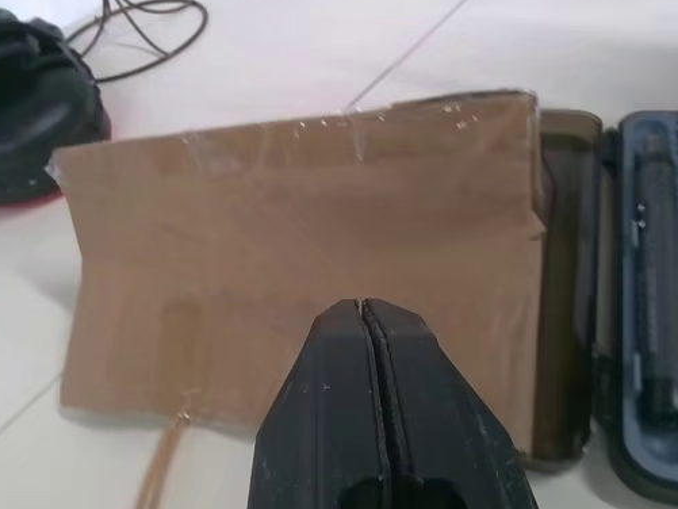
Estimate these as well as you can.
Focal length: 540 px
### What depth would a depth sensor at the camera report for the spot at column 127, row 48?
50.5 centimeters

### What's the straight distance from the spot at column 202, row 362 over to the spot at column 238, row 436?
3.6 centimeters

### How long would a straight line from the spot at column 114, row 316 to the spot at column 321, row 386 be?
21.1 centimeters

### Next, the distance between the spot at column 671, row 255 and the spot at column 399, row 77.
22.8 centimeters

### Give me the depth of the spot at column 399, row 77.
39.2 centimeters

